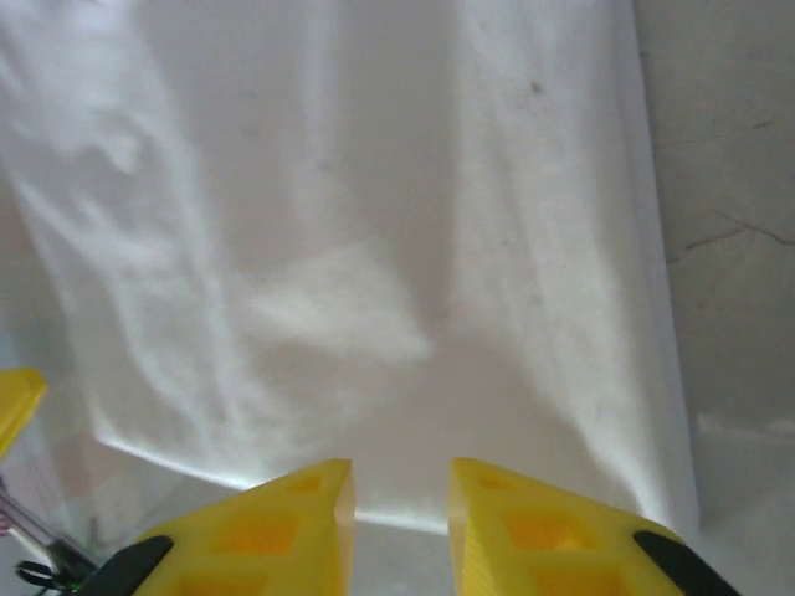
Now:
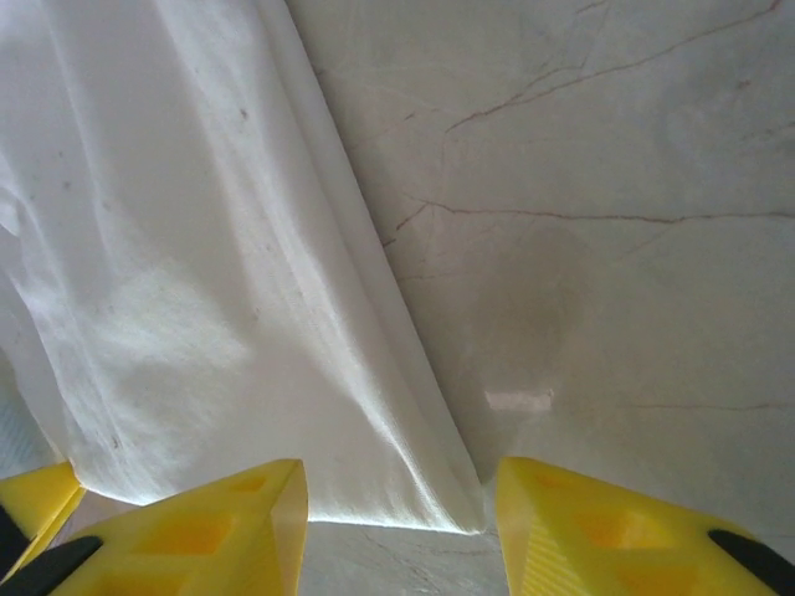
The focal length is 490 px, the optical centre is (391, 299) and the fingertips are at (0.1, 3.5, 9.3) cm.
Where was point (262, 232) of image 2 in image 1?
[502, 225]
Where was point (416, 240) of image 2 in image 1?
[712, 265]
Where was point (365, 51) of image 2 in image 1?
[723, 39]
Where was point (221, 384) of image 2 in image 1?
[381, 377]
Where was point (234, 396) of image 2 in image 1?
[393, 392]
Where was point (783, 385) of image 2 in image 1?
out of view
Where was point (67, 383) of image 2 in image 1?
[148, 340]
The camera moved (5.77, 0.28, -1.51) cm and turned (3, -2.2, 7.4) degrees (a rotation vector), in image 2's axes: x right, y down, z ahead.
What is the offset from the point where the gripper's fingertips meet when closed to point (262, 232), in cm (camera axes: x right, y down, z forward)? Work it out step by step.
Same point in image 1: (502, 225)
Lens distortion: small
Corrected for the turn = (502, 225) rotated by (-3, 2.2, -7.4) degrees = (512, 236)
Disparity in x = 512 - 262 = 250 px
Pixels from centre = 512 - 391 = 121 px
Depth = (focal length * move right - pixels from centre * move ahead) / disparity = (490 * 5.77 - 121 * (-1.51)) / 250 = (2827.3 - (-182.71)) / 250 = 3010.01 / 250 = 12.0 cm
Right of the camera = (x - centre x) * depth / focal length = (262 - 391) * 12.0 / 490 = -3.2 cm
Down from the camera = (y - centre y) * depth / focal length = (232 - 299) * 12.0 / 490 = -1.6 cm
Offset = (right, down, depth) - fingertips = (-3.2, -1.6, 12.0) - (0.1, 3.5, 9.3) = (-3.3, -5.1, 2.7) cm
Between the fingers? no
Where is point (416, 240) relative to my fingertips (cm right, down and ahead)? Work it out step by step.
Same point in image 1: (712, 265)
Lens distortion: small
Corrected for the turn = (712, 265) rotated by (-3, 2.2, -7.4) degrees = (732, 247)
Disparity in x = 732 - 416 = 316 px
Pixels from centre = 732 - 391 = 341 px
Depth = (focal length * move right - pixels from centre * move ahead) / disparity = (490 * 5.77 - 341 * (-1.51)) / 316 = (2827.3 - (-514.91)) / 316 = 3342.21 / 316 = 10.6 cm
Right of the camera = (x - centre x) * depth / focal length = (416 - 391) * 10.6 / 490 = 0.5 cm
Down from the camera = (y - centre y) * depth / focal length = (240 - 299) * 10.6 / 490 = -1.3 cm
Offset = (right, down, depth) - fingertips = (0.5, -1.3, 10.6) - (0.1, 3.5, 9.3) = (0.4, -4.8, 1.3) cm
Between the fingers? no
